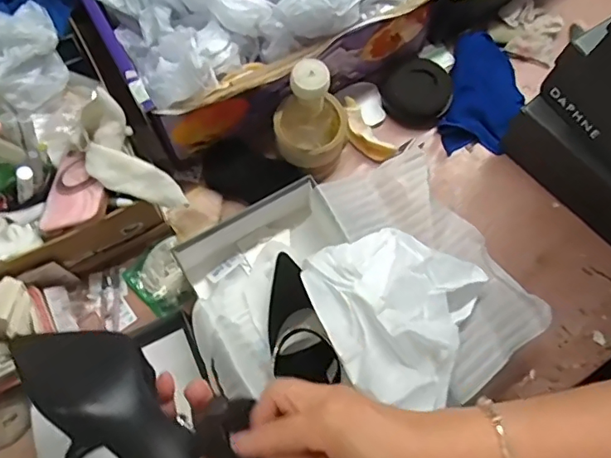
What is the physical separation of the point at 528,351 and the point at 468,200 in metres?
0.192

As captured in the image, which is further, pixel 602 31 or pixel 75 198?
pixel 75 198

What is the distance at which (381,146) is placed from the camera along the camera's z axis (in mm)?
686

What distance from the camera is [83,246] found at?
60.6 cm

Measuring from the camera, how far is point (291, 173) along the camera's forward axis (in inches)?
26.70

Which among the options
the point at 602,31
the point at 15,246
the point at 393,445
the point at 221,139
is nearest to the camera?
the point at 393,445

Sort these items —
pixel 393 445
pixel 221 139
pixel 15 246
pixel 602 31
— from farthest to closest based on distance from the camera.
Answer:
pixel 221 139, pixel 15 246, pixel 602 31, pixel 393 445

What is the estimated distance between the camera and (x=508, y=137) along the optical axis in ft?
2.401

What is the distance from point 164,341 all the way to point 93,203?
0.593ft

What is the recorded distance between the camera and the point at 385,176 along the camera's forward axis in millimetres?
630

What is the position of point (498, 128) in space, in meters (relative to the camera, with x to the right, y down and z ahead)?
(0.257, -0.134, 0.712)

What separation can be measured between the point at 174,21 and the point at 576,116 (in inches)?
18.55

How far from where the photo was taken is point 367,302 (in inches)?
19.78

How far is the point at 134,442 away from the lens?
35.6cm

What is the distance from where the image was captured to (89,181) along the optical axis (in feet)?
1.874

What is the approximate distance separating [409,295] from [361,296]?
48 millimetres

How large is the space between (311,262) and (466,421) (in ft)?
0.800

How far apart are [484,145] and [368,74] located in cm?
18.2

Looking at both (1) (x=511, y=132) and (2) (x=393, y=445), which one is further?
(1) (x=511, y=132)

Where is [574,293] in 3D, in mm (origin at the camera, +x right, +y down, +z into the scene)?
(324, 77, 658)

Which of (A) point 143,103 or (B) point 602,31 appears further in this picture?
(A) point 143,103

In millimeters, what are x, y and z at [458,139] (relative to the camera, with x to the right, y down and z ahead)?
(204, -120, 711)

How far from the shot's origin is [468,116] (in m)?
0.704
